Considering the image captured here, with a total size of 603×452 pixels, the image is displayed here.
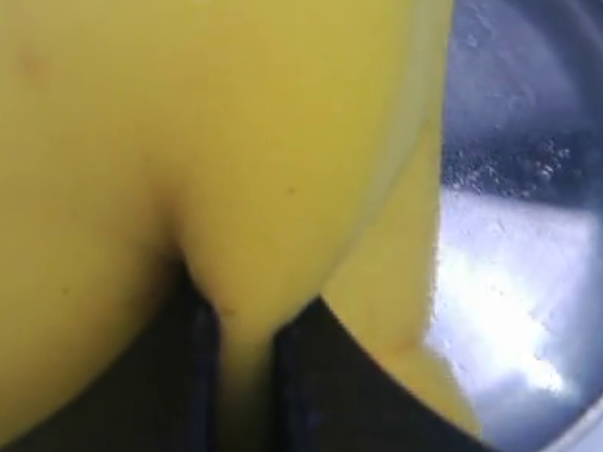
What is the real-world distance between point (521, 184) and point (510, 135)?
0.070ft

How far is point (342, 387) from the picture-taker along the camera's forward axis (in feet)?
0.29

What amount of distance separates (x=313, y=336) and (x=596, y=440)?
22.7cm

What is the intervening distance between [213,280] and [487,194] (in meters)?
0.22

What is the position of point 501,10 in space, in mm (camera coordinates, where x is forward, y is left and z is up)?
(338, -87, 95)

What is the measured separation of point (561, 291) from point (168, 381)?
0.25m

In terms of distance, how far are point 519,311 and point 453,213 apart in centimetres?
4.5

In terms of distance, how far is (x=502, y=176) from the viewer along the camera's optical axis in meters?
0.32

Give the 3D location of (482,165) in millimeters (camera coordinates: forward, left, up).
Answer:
(324, -74, 25)

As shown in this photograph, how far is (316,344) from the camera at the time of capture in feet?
0.34

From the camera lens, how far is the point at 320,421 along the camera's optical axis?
0.08 m

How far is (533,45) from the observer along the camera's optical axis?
333 millimetres

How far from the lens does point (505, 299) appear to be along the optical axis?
0.31 m

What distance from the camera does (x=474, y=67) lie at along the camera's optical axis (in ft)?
1.10

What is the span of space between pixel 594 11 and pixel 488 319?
0.14 m

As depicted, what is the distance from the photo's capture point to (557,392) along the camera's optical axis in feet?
0.97

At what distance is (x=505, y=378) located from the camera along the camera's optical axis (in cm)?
29.9

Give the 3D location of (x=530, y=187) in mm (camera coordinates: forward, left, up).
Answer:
(319, -92, 16)
